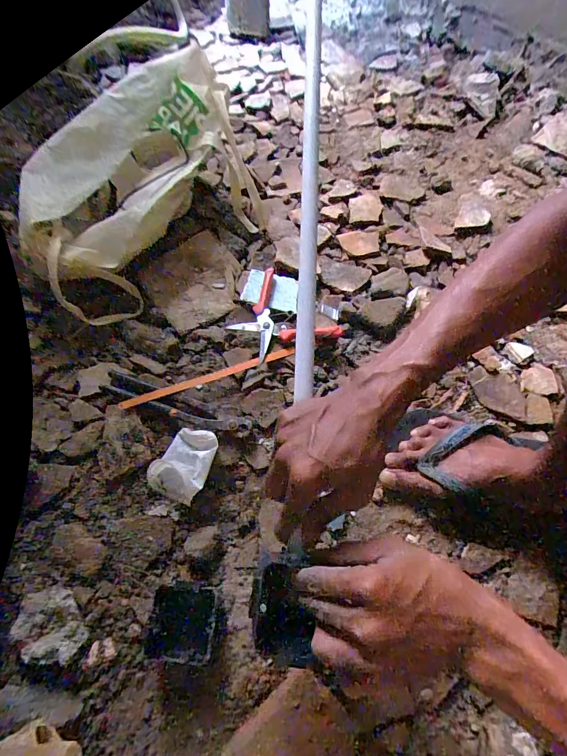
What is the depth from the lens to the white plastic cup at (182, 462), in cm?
48.6
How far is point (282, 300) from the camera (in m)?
0.576
